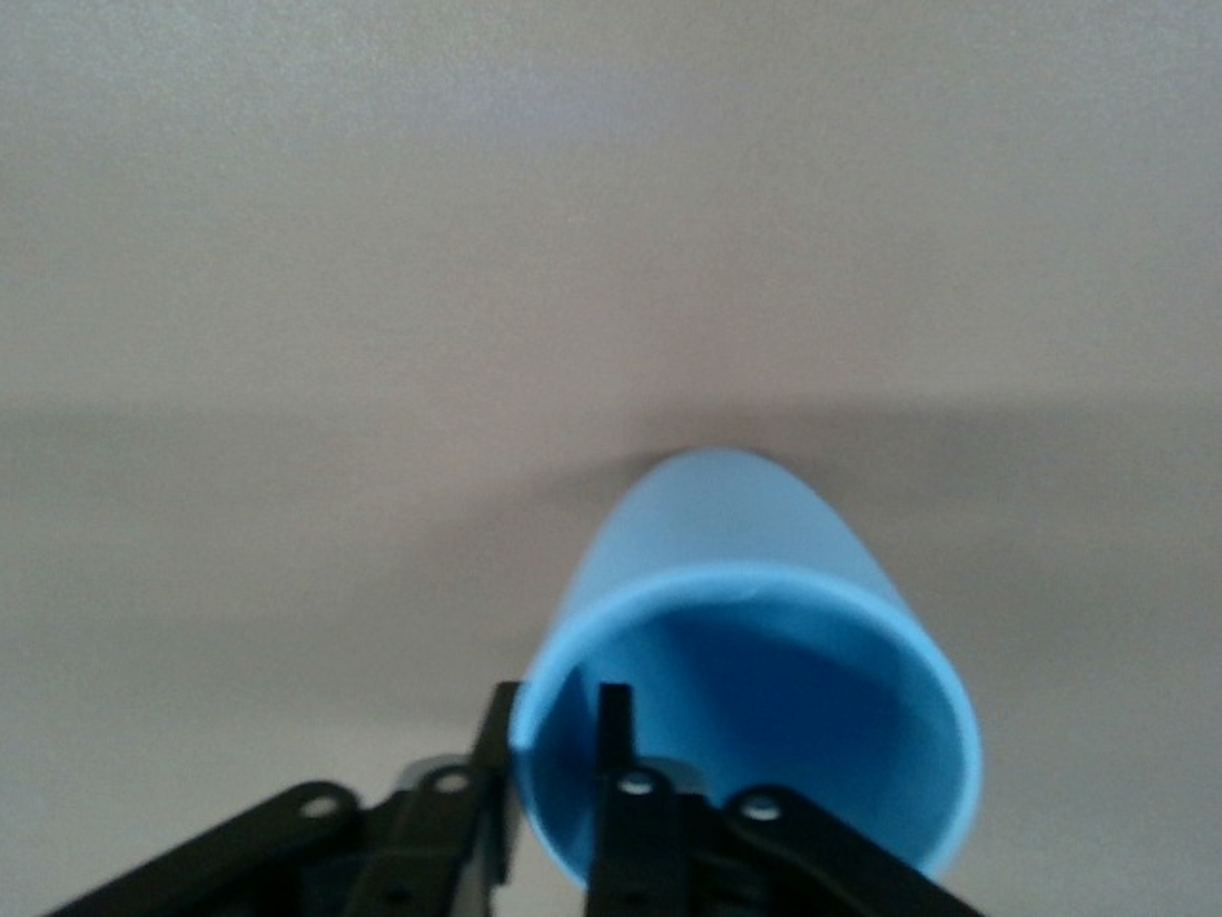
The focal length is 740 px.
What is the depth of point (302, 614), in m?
0.236
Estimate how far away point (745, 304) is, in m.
0.204
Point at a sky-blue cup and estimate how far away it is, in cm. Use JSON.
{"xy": [783, 677], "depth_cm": 20.6}
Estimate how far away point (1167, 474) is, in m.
0.216
